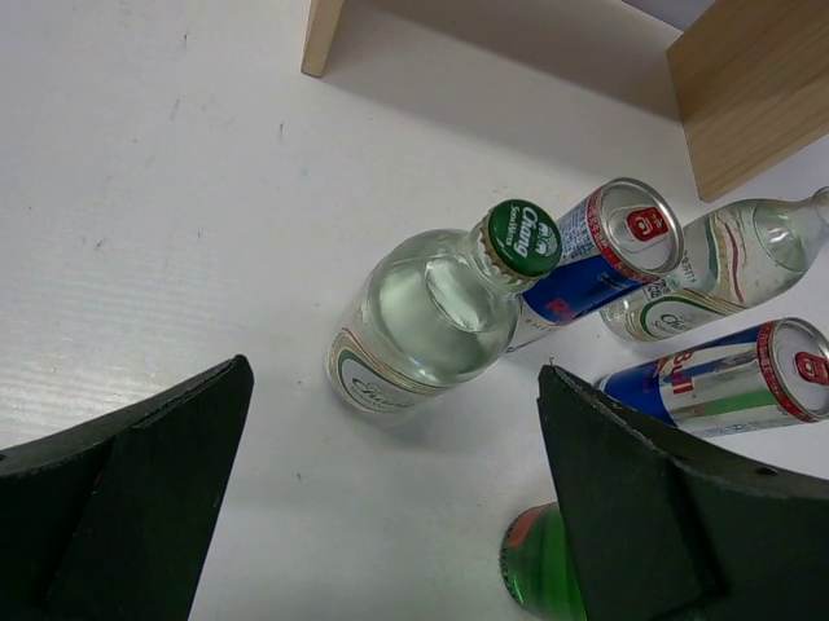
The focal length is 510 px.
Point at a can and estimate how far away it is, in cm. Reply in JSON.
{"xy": [758, 378], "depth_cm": 24.4}
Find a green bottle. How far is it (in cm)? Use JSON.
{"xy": [536, 562], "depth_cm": 25.8}
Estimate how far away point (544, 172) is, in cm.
41.5
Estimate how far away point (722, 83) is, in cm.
47.8
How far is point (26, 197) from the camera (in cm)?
26.4
